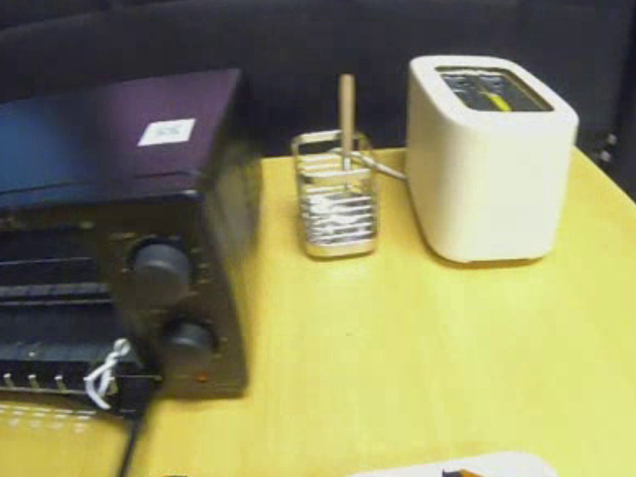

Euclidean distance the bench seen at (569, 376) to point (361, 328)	171 millimetres.
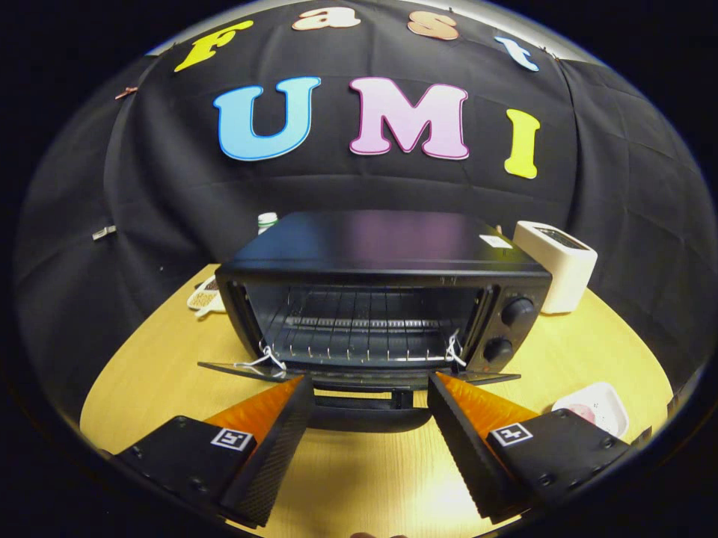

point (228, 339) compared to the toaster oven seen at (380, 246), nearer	The toaster oven seen at (380, 246).
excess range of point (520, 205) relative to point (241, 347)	398 millimetres.
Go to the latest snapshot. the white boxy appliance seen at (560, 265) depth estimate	356 millimetres.
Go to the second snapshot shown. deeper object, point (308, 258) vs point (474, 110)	Point (474, 110).
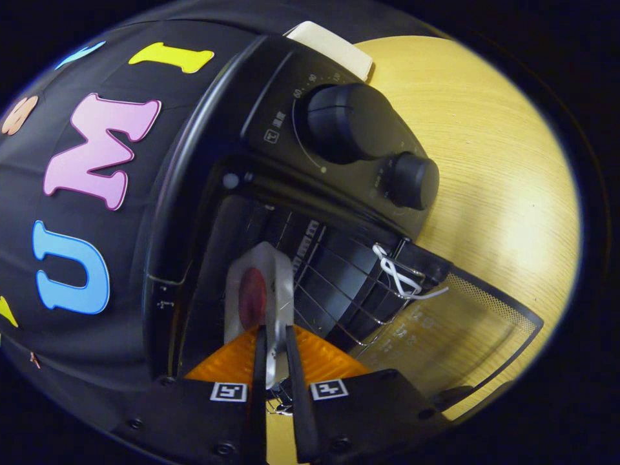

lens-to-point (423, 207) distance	112 millimetres.
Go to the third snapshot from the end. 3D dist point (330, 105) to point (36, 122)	526 millimetres.
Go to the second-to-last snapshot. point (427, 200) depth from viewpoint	717 millimetres.
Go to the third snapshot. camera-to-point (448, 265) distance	126 millimetres.
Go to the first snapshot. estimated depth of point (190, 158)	300 millimetres.
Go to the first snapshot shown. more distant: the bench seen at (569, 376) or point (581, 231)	Point (581, 231).
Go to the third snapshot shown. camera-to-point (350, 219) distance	111 millimetres.
